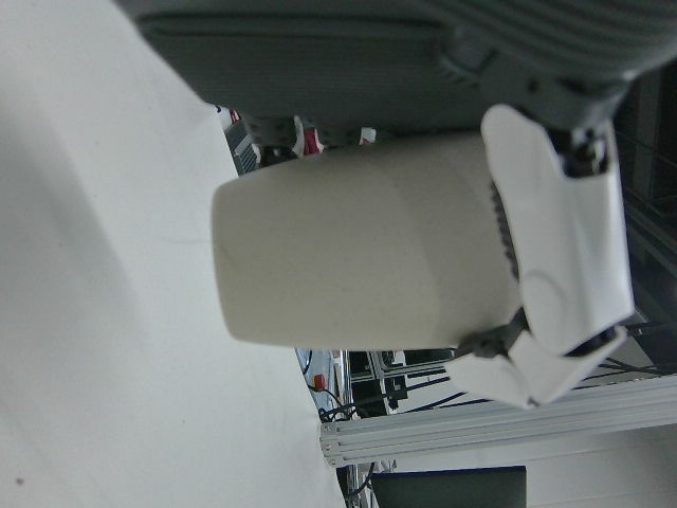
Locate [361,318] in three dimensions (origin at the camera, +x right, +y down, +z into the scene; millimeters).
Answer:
(5, 16, 117)

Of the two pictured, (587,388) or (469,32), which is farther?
(587,388)

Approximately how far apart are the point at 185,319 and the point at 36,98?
178mm

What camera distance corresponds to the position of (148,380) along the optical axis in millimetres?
303

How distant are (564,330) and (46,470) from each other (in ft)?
0.742

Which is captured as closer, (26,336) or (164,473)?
(26,336)

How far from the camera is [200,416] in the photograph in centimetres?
36.3

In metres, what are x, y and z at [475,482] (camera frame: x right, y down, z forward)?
(0.278, 0.473, 1.005)

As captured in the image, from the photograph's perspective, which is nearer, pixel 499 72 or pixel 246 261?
pixel 499 72

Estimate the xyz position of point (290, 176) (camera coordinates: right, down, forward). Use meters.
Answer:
(-0.013, -0.019, 0.126)

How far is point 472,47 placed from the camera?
0.239 feet

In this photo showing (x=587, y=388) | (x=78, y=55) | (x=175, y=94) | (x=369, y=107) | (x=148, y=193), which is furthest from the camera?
(x=587, y=388)

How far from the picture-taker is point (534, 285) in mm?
86

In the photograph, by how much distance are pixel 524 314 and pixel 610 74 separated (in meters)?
0.047

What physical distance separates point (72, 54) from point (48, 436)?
210 millimetres

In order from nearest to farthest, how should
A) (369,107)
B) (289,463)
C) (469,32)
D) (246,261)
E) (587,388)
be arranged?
(469,32)
(369,107)
(246,261)
(289,463)
(587,388)

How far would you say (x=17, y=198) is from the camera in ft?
0.734

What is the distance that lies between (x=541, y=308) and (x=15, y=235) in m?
0.225

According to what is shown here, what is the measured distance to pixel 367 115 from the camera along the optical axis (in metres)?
0.098

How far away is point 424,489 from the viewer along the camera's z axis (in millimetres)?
1036

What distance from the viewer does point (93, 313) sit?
10.36 inches

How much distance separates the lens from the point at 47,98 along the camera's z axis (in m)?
0.256

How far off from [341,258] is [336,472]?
0.769 metres
